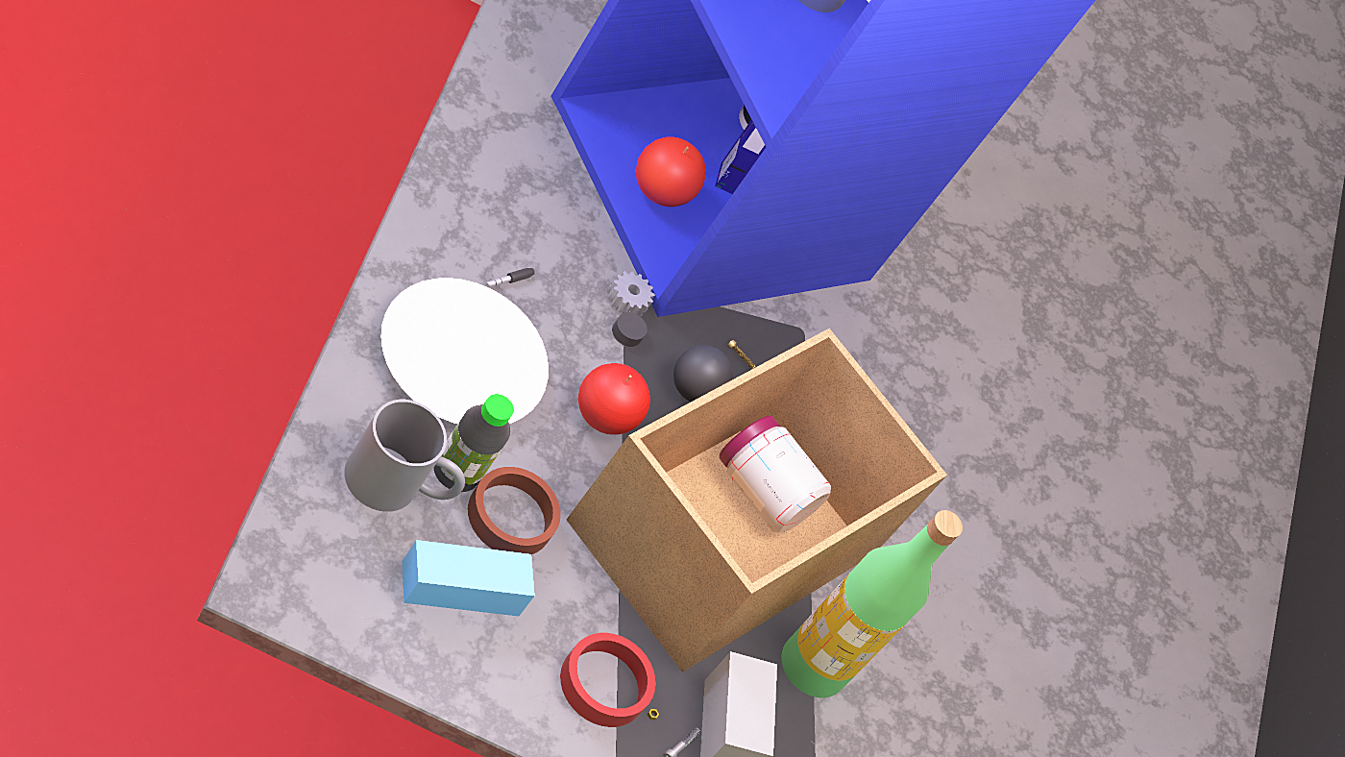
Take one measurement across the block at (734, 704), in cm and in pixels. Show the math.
Physical size ≈ 7.5 cm
Edge pixels: (703, 703), (774, 706)
Size in pixels = √((774 − 703)² + (706 − 703)²) = 71 px
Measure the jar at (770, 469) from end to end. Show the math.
Physical size ≈ 11.4 cm
Edge pixels: (741, 431), (807, 516)
Size in pixels = √((807 − 741)² + (516 − 431)²) = 108 px
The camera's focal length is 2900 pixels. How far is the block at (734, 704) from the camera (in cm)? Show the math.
Distance = focal length × physical size ÷ size in pixels = 2900 × 7.5 ÷ 71 = 306.3 cm
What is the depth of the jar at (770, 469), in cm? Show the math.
Distance = focal length × physical size ÷ size in pixels = 2900 × 11.4 ÷ 108 = 306.1 cm
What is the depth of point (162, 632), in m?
3.73
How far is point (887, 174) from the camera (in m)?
3.12
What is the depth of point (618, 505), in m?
2.92
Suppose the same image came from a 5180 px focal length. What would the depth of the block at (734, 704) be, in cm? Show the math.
Distance = focal length × physical size ÷ size in pixels = 5180 × 7.5 ÷ 71 = 547.2 cm
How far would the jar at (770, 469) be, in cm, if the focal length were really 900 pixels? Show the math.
Distance = focal length × physical size ÷ size in pixels = 900 × 11.4 ÷ 108 = 95.0 cm
